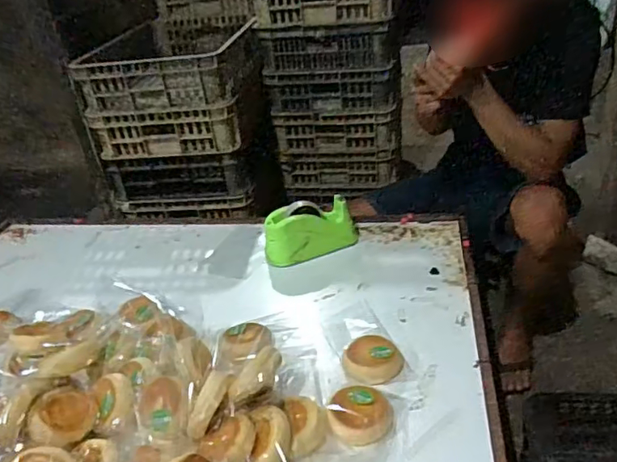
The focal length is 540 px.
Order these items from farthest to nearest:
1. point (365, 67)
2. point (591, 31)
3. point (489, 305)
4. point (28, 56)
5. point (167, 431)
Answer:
point (28, 56)
point (365, 67)
point (489, 305)
point (591, 31)
point (167, 431)

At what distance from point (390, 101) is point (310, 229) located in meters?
0.678

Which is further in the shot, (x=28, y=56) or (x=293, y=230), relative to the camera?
(x=28, y=56)

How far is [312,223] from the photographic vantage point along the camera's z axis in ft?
3.725

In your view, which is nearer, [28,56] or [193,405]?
[193,405]

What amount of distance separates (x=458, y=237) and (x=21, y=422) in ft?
2.854

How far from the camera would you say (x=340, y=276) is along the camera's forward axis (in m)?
1.099

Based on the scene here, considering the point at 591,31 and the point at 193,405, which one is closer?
the point at 193,405

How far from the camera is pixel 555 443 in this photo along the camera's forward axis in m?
1.021

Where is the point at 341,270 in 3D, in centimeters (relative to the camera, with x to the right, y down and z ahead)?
(6.9, 8.1, 112.0)

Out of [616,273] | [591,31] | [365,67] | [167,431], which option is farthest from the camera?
[365,67]

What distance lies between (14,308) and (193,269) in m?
0.364

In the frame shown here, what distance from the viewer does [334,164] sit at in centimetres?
176.3

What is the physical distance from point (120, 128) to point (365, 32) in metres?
0.744

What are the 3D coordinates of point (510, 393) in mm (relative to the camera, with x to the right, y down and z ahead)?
(428, 345, 1140)

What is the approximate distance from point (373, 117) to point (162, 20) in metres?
0.810

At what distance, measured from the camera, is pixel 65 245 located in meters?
1.314

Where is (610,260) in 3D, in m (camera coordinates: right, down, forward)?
(0.814, 0.080, 1.450)

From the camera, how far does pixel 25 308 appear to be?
1.097m

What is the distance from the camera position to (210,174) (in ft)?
4.953

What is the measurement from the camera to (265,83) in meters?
1.673

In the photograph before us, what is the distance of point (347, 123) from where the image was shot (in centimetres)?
168.9

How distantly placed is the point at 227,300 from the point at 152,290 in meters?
0.176
